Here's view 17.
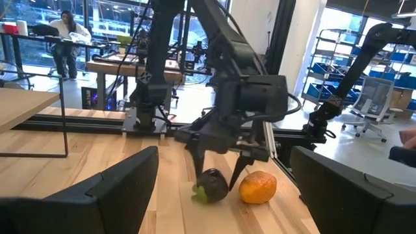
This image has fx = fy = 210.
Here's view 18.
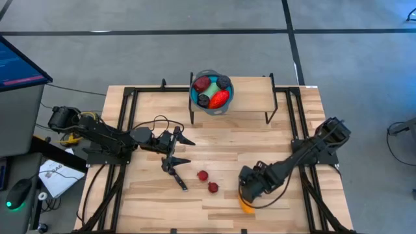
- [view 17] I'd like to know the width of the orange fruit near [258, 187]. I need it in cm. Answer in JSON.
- {"answer_cm": 7.6}
